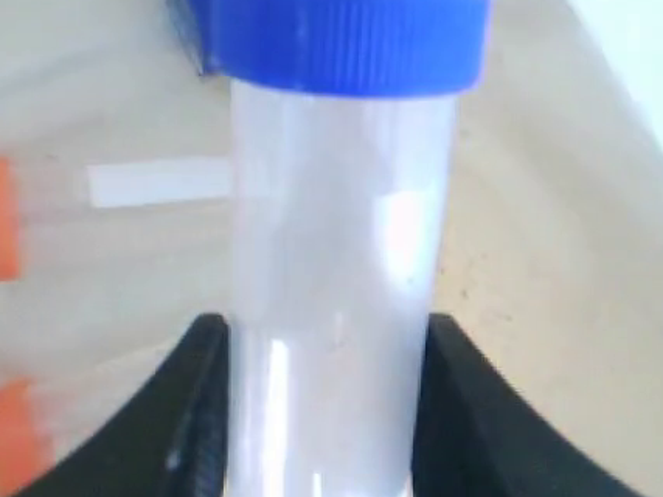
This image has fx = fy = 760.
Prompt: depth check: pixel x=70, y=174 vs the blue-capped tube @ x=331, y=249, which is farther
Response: Pixel x=70, y=174 sits farther back.

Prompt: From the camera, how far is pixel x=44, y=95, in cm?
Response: 22.9 cm or so.

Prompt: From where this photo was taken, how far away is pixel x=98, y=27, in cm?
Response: Its depth is about 22.8 cm.

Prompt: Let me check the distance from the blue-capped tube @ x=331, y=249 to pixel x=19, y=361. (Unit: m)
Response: Around 0.185 m.

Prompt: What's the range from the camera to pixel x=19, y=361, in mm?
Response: Its depth is about 245 mm.

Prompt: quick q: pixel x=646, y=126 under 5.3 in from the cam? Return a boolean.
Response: False

